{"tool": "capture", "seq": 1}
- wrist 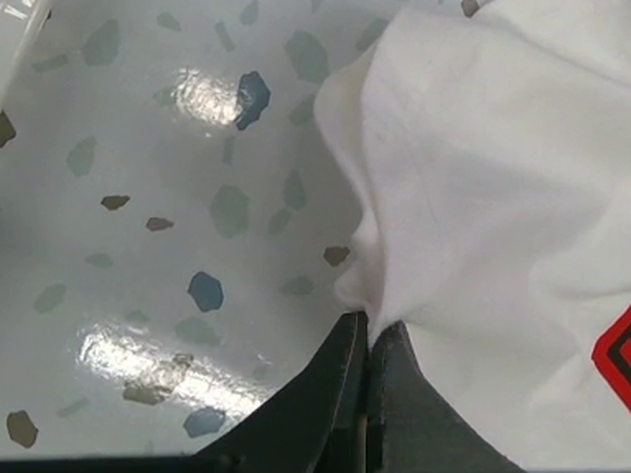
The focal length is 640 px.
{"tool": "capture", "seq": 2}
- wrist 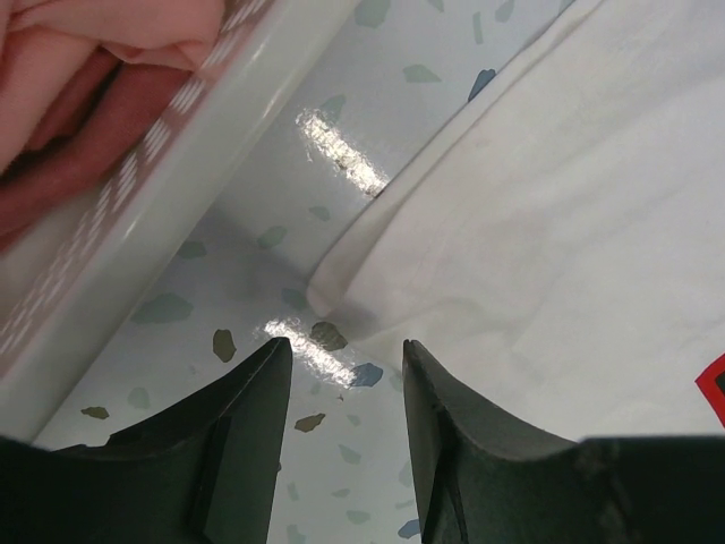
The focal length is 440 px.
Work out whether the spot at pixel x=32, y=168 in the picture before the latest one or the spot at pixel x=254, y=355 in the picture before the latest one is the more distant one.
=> spot at pixel x=254, y=355 in the picture before the latest one
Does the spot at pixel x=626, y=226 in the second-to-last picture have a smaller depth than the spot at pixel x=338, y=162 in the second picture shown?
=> no
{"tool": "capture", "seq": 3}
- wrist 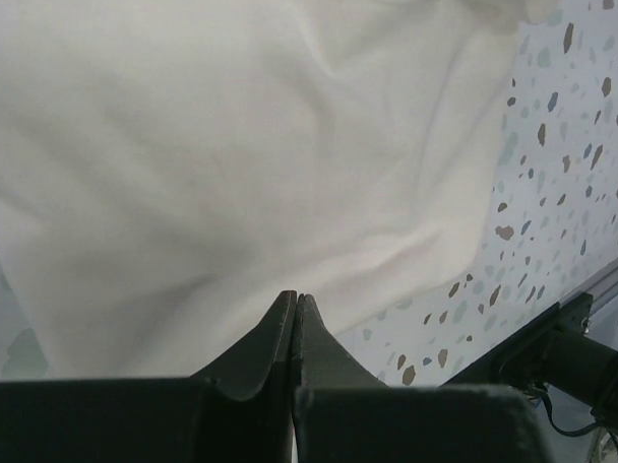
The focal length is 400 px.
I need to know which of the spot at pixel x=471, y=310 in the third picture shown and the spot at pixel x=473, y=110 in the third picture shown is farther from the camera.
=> spot at pixel x=471, y=310 in the third picture shown
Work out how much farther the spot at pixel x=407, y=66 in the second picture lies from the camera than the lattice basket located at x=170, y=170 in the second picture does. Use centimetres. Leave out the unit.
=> 9.3
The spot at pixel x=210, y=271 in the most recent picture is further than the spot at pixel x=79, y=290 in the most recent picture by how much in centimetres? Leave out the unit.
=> 2.7
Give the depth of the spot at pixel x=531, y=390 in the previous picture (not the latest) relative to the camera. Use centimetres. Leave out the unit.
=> 22.6
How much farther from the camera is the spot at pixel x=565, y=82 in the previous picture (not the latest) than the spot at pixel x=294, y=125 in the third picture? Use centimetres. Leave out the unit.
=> 2.7
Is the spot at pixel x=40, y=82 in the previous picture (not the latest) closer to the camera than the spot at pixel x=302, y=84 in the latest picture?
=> yes
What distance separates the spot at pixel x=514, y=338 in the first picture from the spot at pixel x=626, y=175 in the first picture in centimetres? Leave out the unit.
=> 9.7
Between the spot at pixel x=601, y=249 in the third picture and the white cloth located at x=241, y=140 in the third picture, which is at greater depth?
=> spot at pixel x=601, y=249 in the third picture
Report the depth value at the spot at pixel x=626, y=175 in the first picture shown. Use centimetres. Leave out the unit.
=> 27.8
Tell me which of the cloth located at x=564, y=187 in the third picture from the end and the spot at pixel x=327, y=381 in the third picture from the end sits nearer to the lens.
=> spot at pixel x=327, y=381 in the third picture from the end
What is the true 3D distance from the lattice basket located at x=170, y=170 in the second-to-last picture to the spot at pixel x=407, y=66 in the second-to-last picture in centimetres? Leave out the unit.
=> 11.9
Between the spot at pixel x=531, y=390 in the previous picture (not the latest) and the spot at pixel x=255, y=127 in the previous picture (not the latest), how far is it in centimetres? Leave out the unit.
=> 20.5
